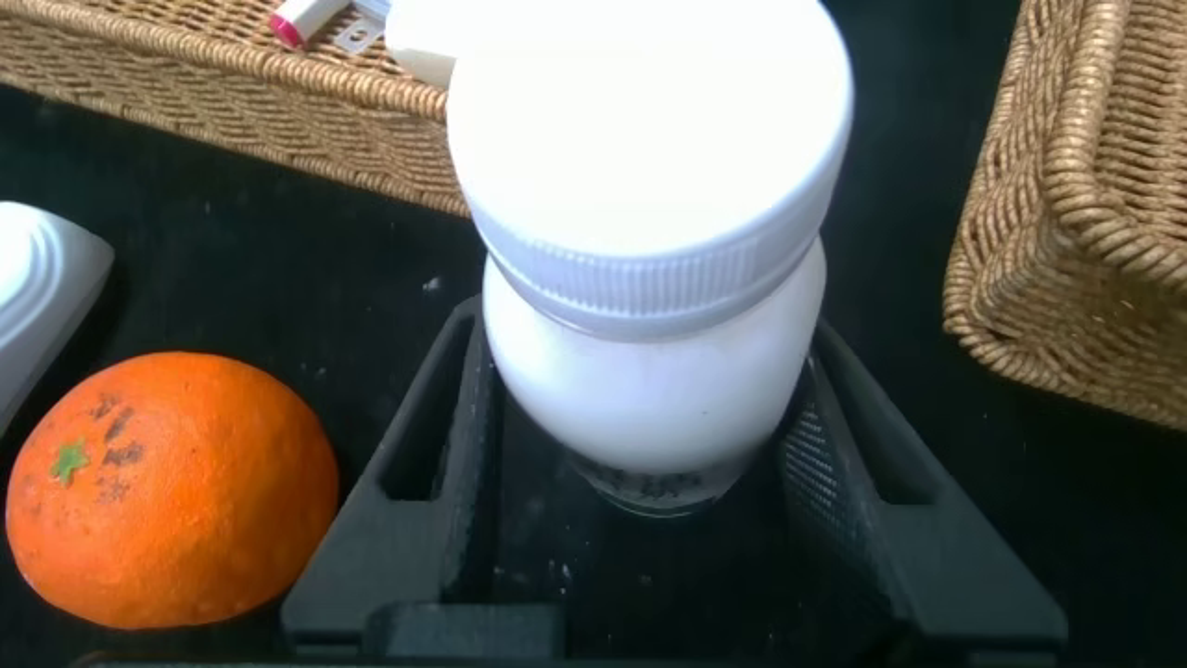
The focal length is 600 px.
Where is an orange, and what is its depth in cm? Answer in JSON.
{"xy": [171, 509], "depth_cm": 13.8}
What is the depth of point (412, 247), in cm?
23.3
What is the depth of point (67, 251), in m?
0.23
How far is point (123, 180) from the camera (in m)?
0.27
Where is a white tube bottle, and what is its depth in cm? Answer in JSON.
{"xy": [650, 114], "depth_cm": 5.4}
